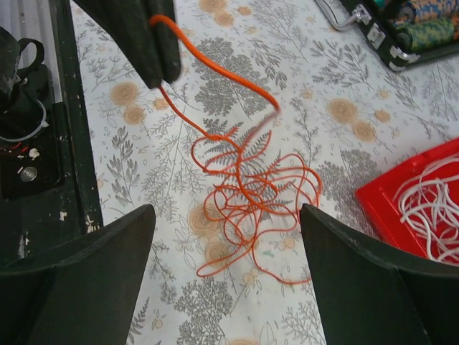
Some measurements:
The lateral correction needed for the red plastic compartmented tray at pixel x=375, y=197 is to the right.
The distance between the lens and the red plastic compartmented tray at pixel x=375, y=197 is 30 cm.
